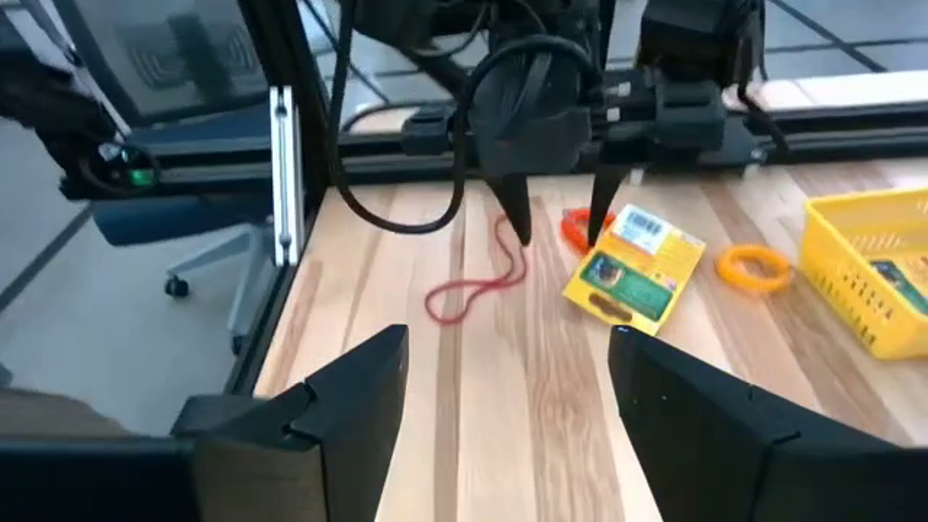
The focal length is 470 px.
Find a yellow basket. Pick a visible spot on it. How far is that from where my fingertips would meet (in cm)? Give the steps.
Where the fingertips would meet: pixel (509, 343), depth: about 10.9 cm
Yellow basket: pixel (864, 226), depth: about 34.2 cm
Forward = object depth - fingertip depth = 34.2 - 10.9 = 23.3 cm
Right of the fingertips: about 28.3 cm
Down from the fingertips: about -4.5 cm
Distance = sqrt(forward^2 + right^2 + down^2) = sqrt(23.3^2 + 28.3^2 + (-4.5)^2) = 36.9 cm
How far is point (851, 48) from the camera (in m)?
2.604
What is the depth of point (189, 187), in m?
0.489
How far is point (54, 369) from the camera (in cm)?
138.1
